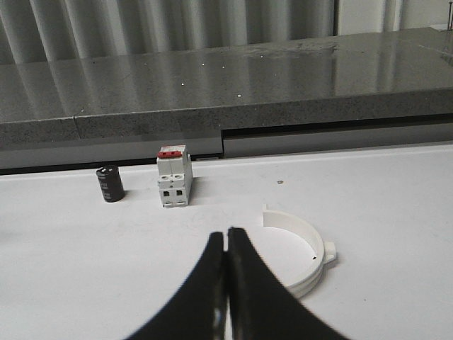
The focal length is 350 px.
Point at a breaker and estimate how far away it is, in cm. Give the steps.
Location: (173, 159)
Endpoints: (173, 146), (176, 206)
Span in pixels = sqrt((176 - 173)**2 + (206 - 146)**2) = 60 px
True span ~ 8.3 cm
Depth = focal length * true span / span in pixels = 350 * 8.3 / 60 = 48.4 cm
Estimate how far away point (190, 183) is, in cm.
51.2
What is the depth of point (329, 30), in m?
1.033
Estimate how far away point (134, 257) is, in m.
0.395
